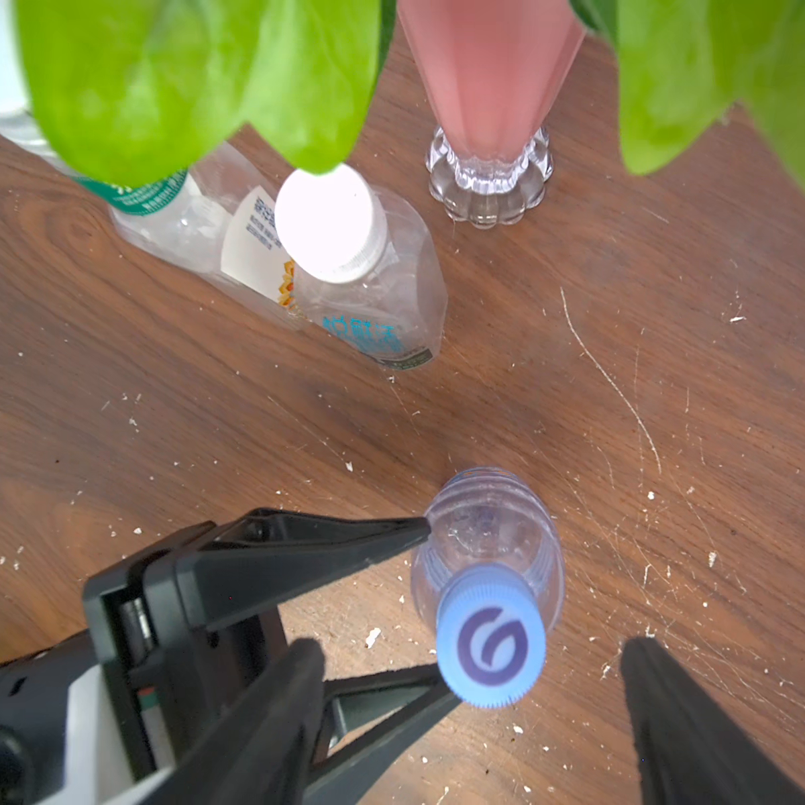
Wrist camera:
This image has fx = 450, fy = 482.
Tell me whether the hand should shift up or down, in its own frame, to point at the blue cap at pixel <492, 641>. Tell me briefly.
Move the gripper down.
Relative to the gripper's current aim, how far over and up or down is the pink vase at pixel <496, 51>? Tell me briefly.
You'd go 15 mm right and 125 mm up.
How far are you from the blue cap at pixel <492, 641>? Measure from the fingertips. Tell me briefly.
About 34 mm.
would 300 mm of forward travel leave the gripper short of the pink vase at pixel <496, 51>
nope
